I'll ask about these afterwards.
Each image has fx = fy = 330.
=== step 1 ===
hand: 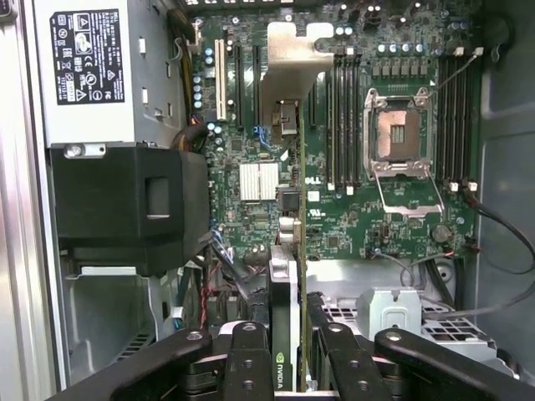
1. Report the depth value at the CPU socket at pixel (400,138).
14.5 inches
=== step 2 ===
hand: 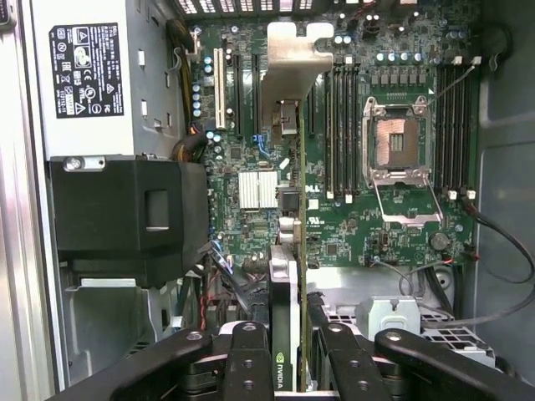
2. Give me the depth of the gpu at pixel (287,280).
5.1 inches
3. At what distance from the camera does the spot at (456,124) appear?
14.3 inches
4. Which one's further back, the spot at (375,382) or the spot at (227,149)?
the spot at (227,149)
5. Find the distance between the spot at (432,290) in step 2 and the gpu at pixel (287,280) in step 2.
13.7 inches
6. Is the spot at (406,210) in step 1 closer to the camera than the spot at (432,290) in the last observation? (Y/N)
Y
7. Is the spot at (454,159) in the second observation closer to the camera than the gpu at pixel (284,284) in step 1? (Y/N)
N
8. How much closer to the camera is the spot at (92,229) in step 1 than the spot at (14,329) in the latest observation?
7.1 inches
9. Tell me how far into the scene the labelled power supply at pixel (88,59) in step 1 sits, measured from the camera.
9.1 inches
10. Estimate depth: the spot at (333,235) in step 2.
15.1 inches
